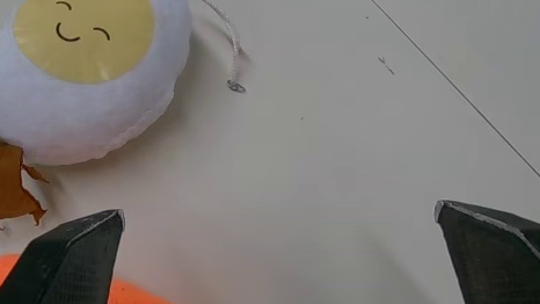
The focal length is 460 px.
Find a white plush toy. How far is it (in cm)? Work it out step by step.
Location: (78, 73)
Edges: (23, 4), (114, 148)
Size in pixels = √((114 - 23)² + (148 - 4)²) = 170 px
Actual size ≈ 6.6 cm
Distance from the camera = focal length · actual size / size in pixels = 460 · 6.6 / 170 = 17.9 cm
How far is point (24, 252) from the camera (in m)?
0.073
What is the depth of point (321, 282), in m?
0.184
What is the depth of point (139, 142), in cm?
21.1
